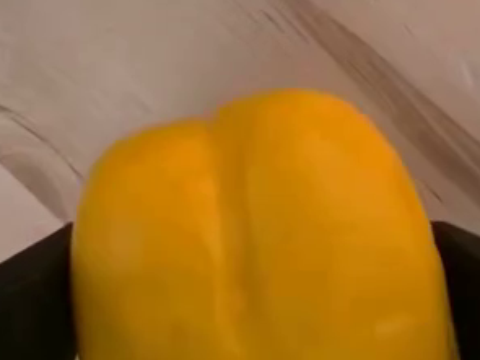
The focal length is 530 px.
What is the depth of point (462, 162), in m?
0.135
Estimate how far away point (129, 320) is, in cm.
8.2
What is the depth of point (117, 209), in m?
0.086
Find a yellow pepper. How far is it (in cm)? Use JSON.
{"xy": [264, 323], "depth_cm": 7.9}
